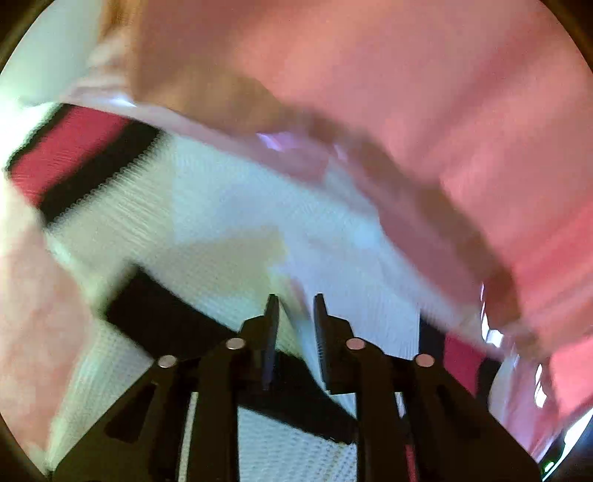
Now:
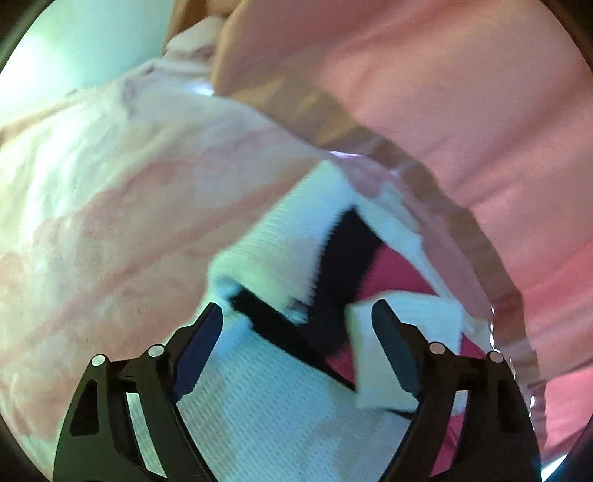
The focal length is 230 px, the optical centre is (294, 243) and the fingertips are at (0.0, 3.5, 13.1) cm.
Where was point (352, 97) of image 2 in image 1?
[275, 76]
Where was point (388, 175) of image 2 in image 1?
[332, 158]
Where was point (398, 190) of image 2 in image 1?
[346, 172]
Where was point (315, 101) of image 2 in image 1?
[234, 88]
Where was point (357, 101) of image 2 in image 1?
[281, 79]
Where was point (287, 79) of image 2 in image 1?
[200, 68]
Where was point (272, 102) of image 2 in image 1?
[189, 96]
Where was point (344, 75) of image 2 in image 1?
[258, 54]
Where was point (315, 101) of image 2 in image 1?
[234, 87]
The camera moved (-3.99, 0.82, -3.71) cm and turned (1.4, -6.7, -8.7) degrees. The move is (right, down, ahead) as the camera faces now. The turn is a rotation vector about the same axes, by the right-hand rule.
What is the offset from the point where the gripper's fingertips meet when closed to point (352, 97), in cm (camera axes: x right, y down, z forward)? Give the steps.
Same point in image 1: (275, 76)
Lens distortion: too large to triangulate
Estimated depth ≈ 21.9 cm
Right of the camera ≈ 6.6 cm
Down from the camera ≈ -16.8 cm
From the fingertips = (right, down, depth) - fingertips = (6.6, -16.8, 21.9) - (0.0, 3.5, 13.1) = (6.6, -20.3, 8.8) cm
Between the fingers? no
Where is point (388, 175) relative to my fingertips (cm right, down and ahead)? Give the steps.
Same point in image 1: (332, 158)
Lens distortion: too large to triangulate
Estimated depth ≈ 30.3 cm
Right of the camera ≈ 13.6 cm
Down from the camera ≈ -9.8 cm
From the fingertips = (right, down, depth) - fingertips = (13.6, -9.8, 30.3) - (0.0, 3.5, 13.1) = (13.6, -13.3, 17.2) cm
Between the fingers? no
